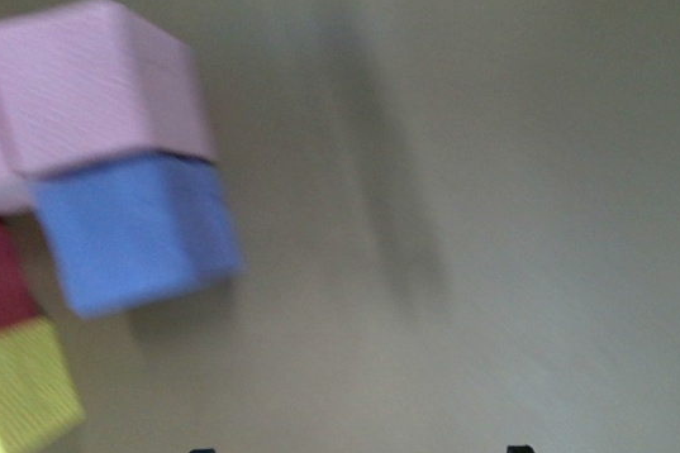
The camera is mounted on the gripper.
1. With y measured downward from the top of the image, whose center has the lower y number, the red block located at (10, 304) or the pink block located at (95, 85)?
the pink block
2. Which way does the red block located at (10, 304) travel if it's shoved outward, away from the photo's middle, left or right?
left
